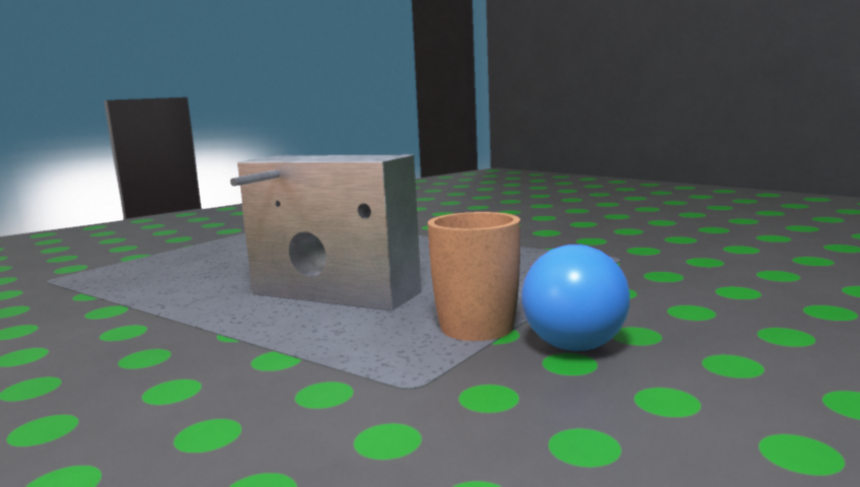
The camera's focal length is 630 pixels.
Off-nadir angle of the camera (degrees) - 77°
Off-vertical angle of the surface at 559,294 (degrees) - 20°
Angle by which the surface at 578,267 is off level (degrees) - 39°
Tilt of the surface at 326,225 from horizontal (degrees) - 90°
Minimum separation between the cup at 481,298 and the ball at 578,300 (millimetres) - 8 millimeters
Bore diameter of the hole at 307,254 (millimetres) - 32 millimeters
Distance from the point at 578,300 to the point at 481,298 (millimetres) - 59 millimeters
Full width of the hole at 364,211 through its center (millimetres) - 10 millimeters
